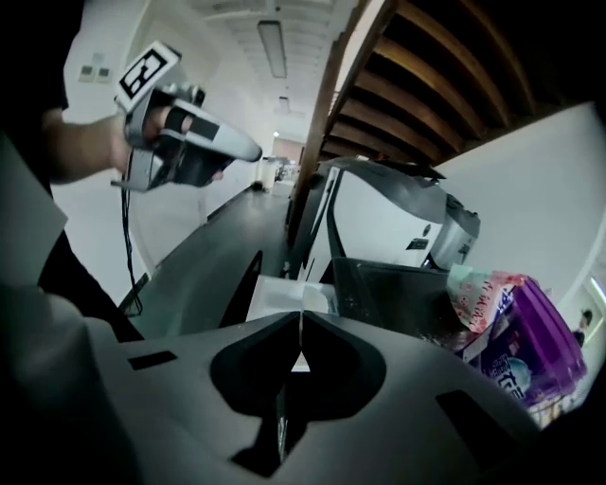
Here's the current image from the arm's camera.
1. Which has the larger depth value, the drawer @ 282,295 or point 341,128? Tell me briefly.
Point 341,128 is farther.
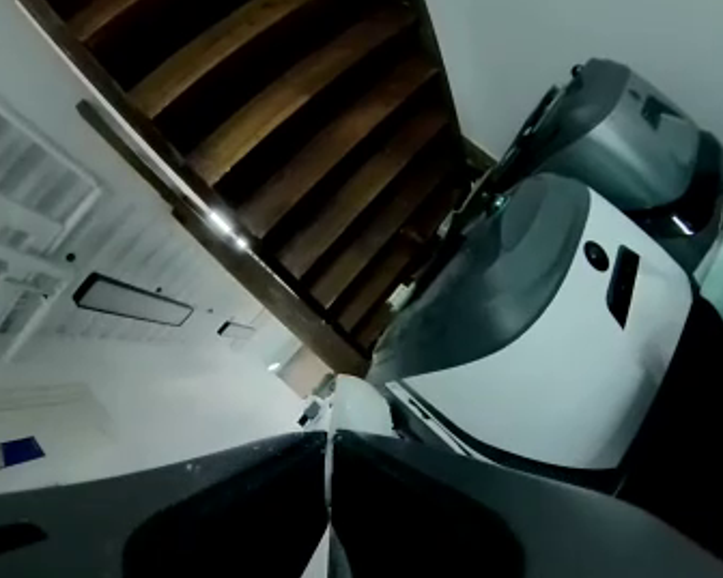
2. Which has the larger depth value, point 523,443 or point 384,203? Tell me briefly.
Point 384,203 is farther.
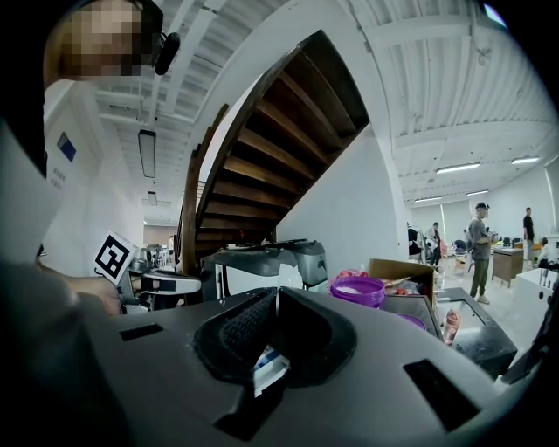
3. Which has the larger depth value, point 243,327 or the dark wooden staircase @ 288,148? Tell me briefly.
The dark wooden staircase @ 288,148 is farther.
